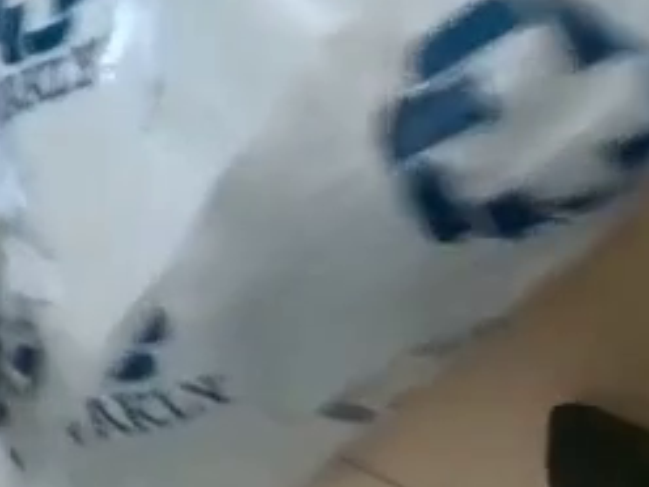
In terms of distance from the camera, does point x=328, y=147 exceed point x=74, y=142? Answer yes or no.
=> no
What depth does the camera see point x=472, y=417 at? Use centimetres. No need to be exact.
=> about 12 centimeters
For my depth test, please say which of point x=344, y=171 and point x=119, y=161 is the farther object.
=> point x=119, y=161
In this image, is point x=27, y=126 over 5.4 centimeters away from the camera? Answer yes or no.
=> yes
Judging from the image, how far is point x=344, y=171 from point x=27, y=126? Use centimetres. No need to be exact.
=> about 6 centimeters
